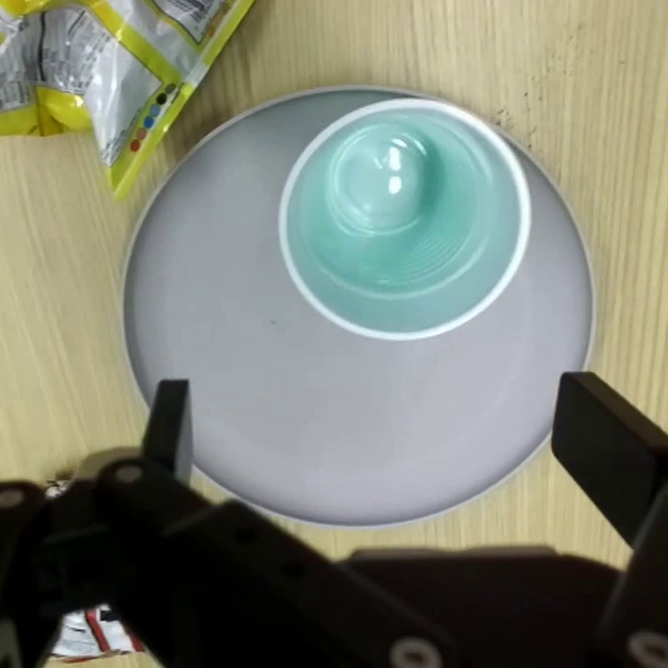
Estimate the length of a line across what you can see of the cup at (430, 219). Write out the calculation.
True span ≈ 12.6 cm
Edges: (279, 219), (530, 219)
Apparent span = 530 − 279 = 251 px
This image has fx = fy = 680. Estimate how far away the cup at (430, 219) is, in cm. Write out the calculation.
Distance = focal length × true span / apparent span = 680 × 12.6 / 251 = 34.1 cm
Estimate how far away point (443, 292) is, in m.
0.374
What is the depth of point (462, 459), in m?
0.412
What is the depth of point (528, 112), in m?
0.348
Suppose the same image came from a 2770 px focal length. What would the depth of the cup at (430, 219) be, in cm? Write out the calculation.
Distance = focal length × true span / apparent span = 2770 × 12.6 / 251 = 139.1 cm
